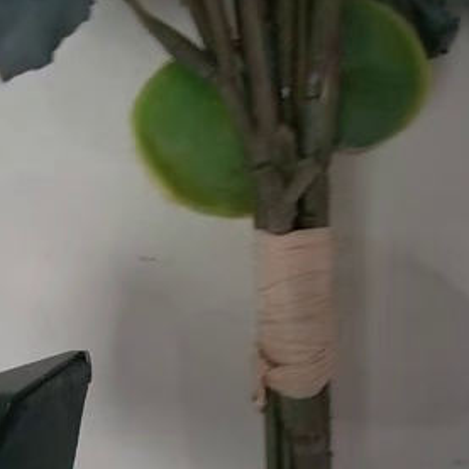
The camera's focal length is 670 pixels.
Depth to the tan binding located at (x=295, y=307), please.
[A] 6.4cm [B] 10.6cm
Answer: [B]
Check the length of the tan binding located at (x=295, y=307).
[A] 1.3cm [B] 0.6cm [C] 2.7cm [D] 5.5cm
Answer: [C]
For a two-finger grasp, how wide is the tan binding located at (x=295, y=307)? I need it in cm.
Answer: 1.3cm
